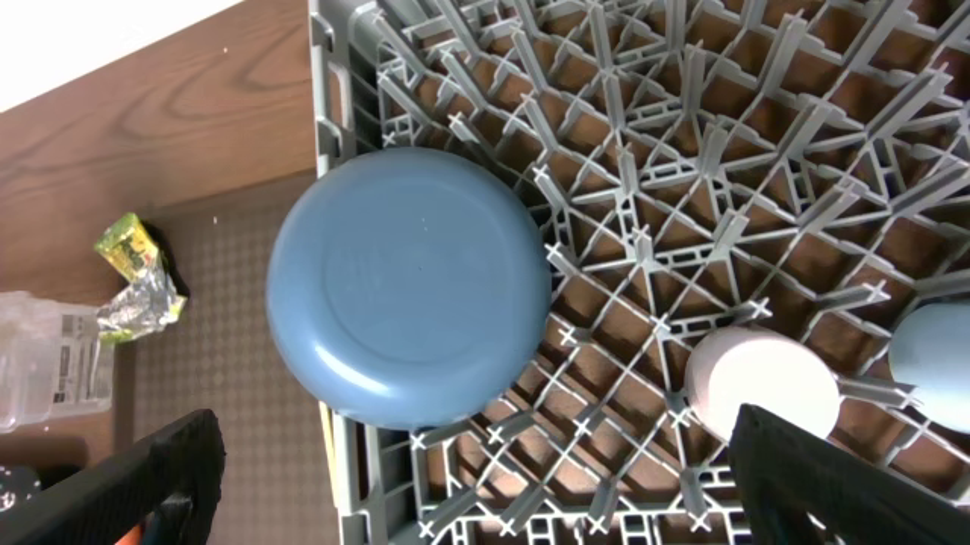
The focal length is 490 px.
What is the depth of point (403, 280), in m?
0.30
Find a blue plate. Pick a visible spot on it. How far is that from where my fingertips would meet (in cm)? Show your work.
Where the fingertips would meet: at (479, 450), depth ~ 9.5 cm
Blue plate: at (409, 282), depth ~ 30.5 cm
Forward = object depth - fingertip depth = 30.5 - 9.5 = 21.0 cm
Right of the fingertips ~ -4.3 cm
Down from the fingertips ~ -2.7 cm
Total distance = sqrt(forward**2 + right**2 + down**2) = sqrt(21.0**2 + (-4.3)**2 + (-2.7)**2) = 21.6 cm
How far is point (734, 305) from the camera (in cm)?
34.1
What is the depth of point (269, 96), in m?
0.53
